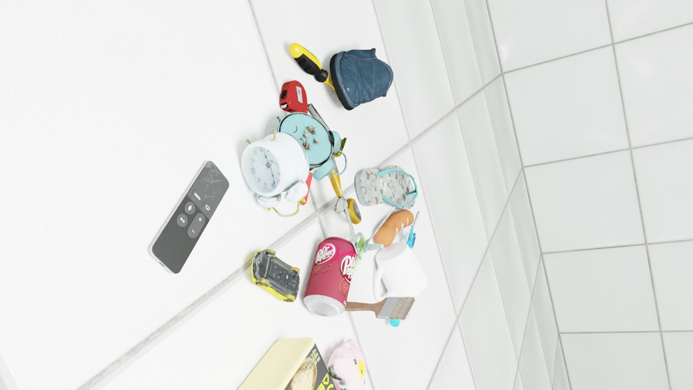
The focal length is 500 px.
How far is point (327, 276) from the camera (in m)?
0.734
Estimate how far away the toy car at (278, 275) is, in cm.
67.4
